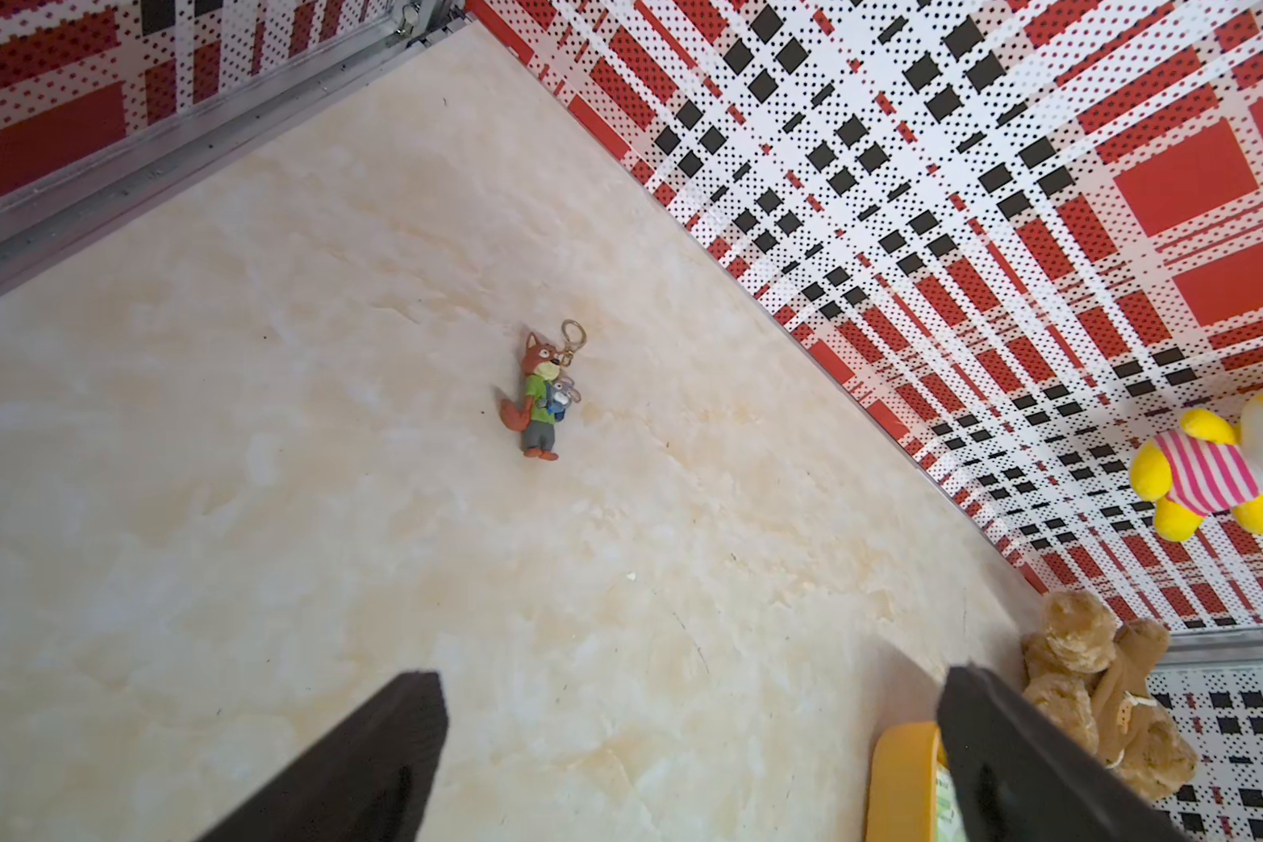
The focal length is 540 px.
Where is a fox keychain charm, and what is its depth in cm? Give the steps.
Pixel: (550, 393)
Endpoints: (522, 378), (579, 399)
Size in the image = √((579 − 522)² + (399 − 378)²) = 61 px
Actual size ≈ 4.1 cm
Distance = focal length × actual size / size in the image = 540 × 4.1 / 61 = 36.3 cm
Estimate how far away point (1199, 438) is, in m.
0.512
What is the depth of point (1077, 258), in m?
0.502
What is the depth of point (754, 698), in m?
0.404
